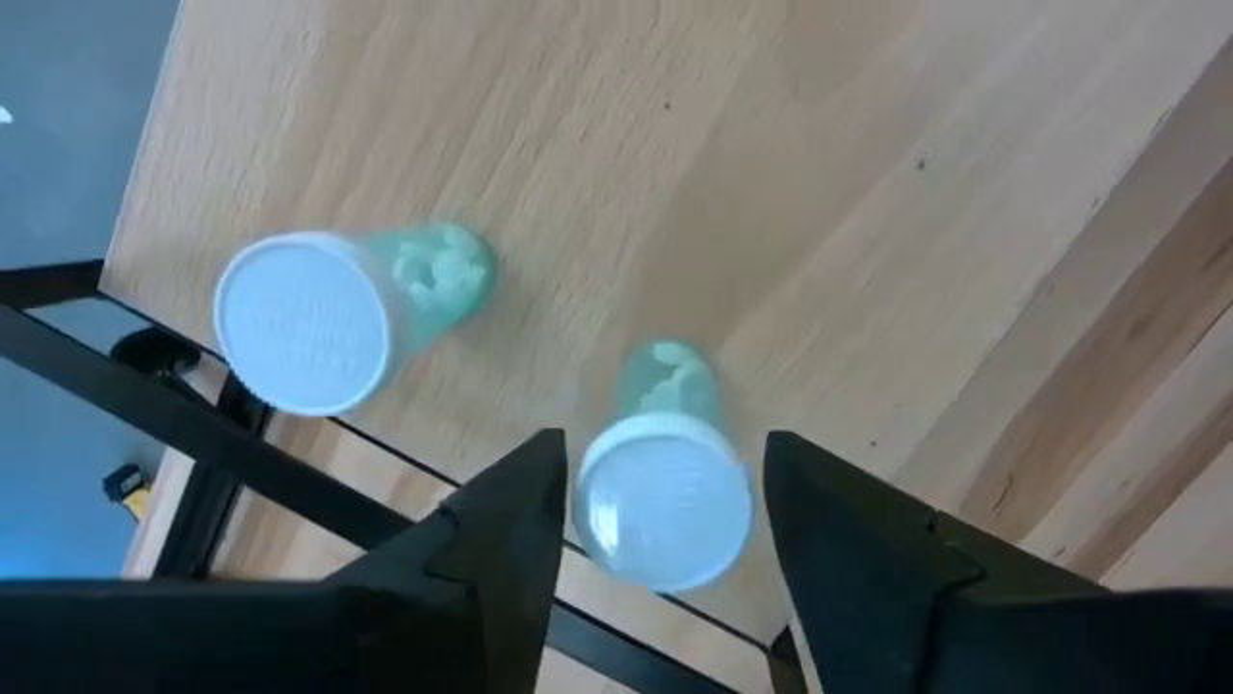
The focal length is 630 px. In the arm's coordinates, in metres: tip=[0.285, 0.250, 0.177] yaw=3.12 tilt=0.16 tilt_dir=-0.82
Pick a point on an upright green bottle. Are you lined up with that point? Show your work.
Upright green bottle: pixel (665, 490)
Going straight down, the gripper lands at: (678, 460)
Gap right in the picture ≈ -0.001 m
Gap up in the picture ≈ 0.003 m
Picture right, in the arm's axes = (cos(yaw), sin(yaw)) = (cos(3.12), sin(3.12)) = (-1.000, 0.022)
Picture up, in the arm's axes = (-sin(yaw), cos(yaw)) = (-0.022, -1.000)
Move = gap right × picture right + gap up × picture up = -0.001 × (-1.000, 0.022) + 0.003 × (-0.022, -1.000) = (0.001, -0.003) m
Target = tip + move = (0.285, 0.250) + (0.001, -0.003) = (0.286, 0.247) m
Length of the move = √(0.001² + (-0.003)²) = 0.003 m
Lined up (within 0.02 m)? 0.003 < 0.02, so yes
